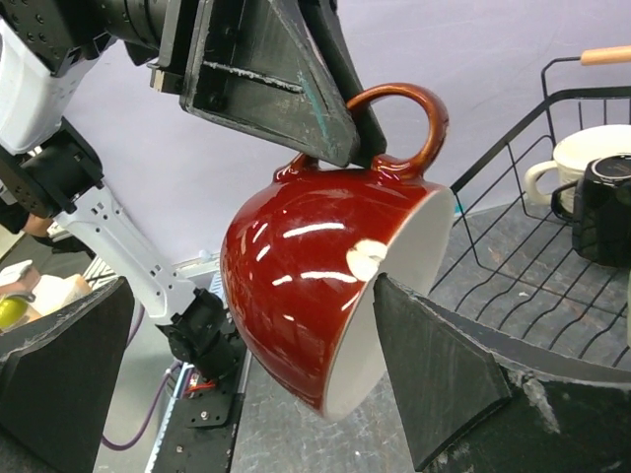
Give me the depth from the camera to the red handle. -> approx. 161 mm
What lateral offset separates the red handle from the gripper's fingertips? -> right by 56 mm
